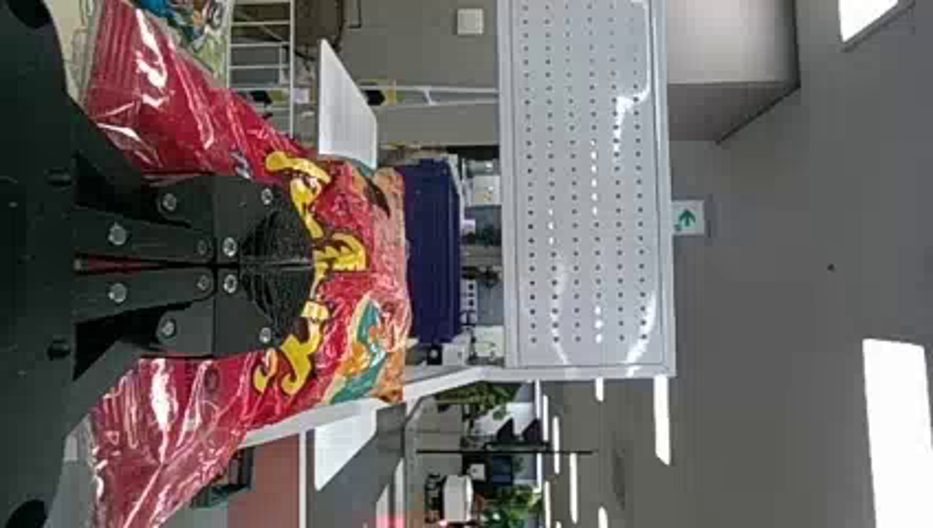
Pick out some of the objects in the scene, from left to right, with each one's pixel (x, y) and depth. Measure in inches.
- ceiling light: [339, 443]; 52.5 in
- dark blue storage bin: [432, 201]; 55.2 in
- green plant: [483, 397]; 337.7 in
- white perforated metal panel: [586, 152]; 21.5 in
- ceiling light: [661, 434]; 153.9 in
- green exit sign: [687, 214]; 122.7 in
- ceiling light: [896, 383]; 65.3 in

